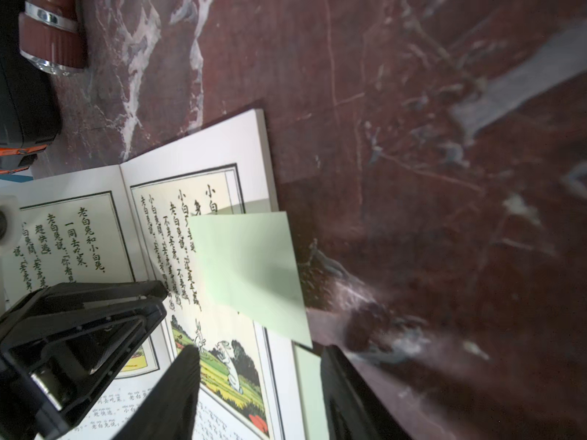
Right now, the green sticky note at pixel (244, 246) is 0.045 metres from the gripper tips.
Right now, the book at pixel (104, 219) is 0.169 metres from the gripper tips.
